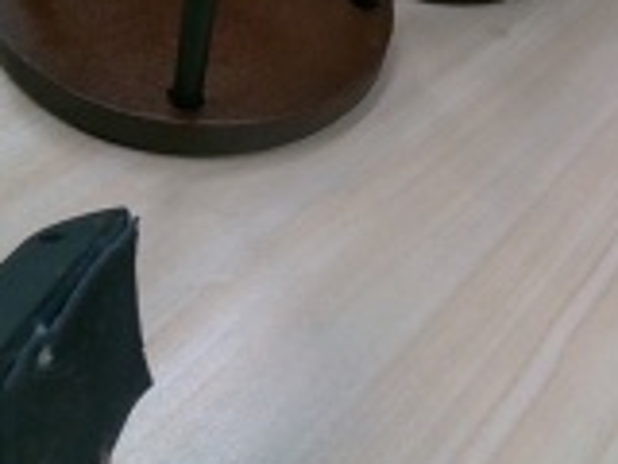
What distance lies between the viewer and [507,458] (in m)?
0.16

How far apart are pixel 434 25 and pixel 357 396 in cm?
12.5

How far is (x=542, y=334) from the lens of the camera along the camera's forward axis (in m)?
0.18

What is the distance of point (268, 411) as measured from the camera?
0.16m

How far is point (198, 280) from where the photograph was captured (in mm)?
175

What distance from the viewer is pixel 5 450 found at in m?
0.07

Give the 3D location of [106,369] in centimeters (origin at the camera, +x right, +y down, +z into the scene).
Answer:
(-2.2, 1.5, 9.1)

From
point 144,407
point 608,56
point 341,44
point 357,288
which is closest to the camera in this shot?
point 144,407

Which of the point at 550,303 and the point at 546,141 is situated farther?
the point at 546,141

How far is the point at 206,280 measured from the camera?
0.576 ft

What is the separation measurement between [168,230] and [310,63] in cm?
5.7

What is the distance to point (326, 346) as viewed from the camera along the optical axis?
6.74 inches

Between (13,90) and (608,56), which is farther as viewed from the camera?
(608,56)

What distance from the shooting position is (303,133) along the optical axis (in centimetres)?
20.2

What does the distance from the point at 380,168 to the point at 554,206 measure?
4.5 centimetres

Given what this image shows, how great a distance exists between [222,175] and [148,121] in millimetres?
21

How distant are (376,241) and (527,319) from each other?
0.04m

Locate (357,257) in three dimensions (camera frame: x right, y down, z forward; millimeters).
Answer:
(11, 5, 186)

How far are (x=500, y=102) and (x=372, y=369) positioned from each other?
95mm

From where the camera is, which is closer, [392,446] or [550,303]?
[392,446]

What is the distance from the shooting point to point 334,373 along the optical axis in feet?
0.55

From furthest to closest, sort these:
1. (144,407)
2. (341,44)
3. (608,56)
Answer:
(608,56) → (341,44) → (144,407)

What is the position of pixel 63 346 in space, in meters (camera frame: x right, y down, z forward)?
(-0.023, 0.010, 0.079)
